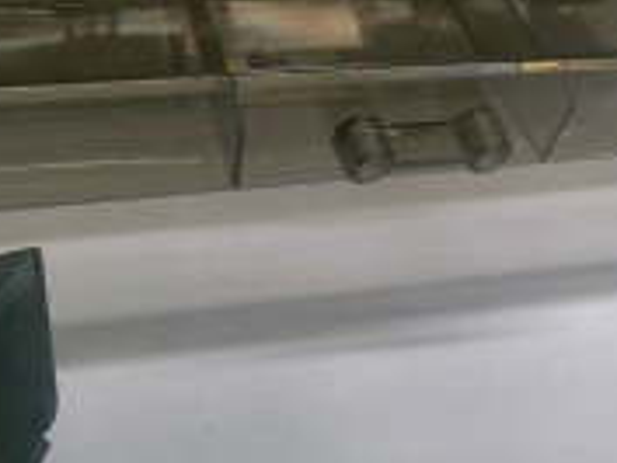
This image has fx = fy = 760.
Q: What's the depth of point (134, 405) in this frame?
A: approximately 159 mm
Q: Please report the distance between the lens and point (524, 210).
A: approximately 215 mm
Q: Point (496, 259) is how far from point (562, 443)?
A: approximately 54 mm
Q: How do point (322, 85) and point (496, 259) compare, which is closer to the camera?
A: point (322, 85)
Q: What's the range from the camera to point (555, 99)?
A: approximately 161 mm
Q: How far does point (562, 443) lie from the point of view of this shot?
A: approximately 165 mm
